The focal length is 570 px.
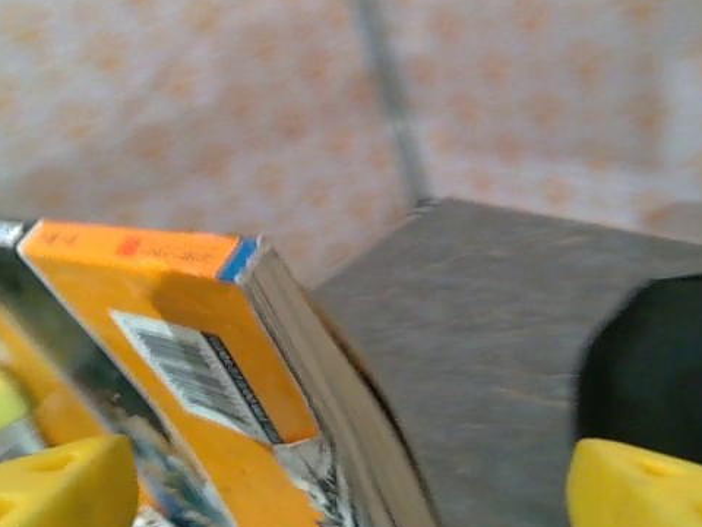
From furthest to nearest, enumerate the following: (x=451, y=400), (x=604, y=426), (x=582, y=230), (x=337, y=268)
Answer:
(x=337, y=268) → (x=582, y=230) → (x=451, y=400) → (x=604, y=426)

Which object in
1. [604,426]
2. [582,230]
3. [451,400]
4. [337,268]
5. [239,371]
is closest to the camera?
[239,371]

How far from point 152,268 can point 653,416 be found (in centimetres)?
42.4

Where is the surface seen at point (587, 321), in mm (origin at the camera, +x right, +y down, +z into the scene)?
(256, 62, 618)

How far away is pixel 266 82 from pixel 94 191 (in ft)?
0.96

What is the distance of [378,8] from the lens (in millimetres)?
898

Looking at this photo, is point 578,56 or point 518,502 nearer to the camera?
point 518,502

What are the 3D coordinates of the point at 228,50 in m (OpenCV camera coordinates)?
(-0.173, -0.302, 0.802)

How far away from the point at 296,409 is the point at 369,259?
78.4 cm

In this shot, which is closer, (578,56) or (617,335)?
(617,335)

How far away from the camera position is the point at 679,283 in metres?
0.46

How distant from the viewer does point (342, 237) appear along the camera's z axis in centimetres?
99.9

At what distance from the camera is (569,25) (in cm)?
66.4

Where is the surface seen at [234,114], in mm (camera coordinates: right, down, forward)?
(-170, -217, 832)

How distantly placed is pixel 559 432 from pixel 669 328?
13.7cm

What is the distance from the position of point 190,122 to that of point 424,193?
0.45 meters

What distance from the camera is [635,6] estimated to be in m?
0.60

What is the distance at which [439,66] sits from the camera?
865 mm

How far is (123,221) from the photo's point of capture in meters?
0.78

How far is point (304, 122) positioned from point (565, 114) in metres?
0.39

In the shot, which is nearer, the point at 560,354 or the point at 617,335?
the point at 617,335

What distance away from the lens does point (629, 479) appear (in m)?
0.08

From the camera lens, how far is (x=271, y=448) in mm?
122
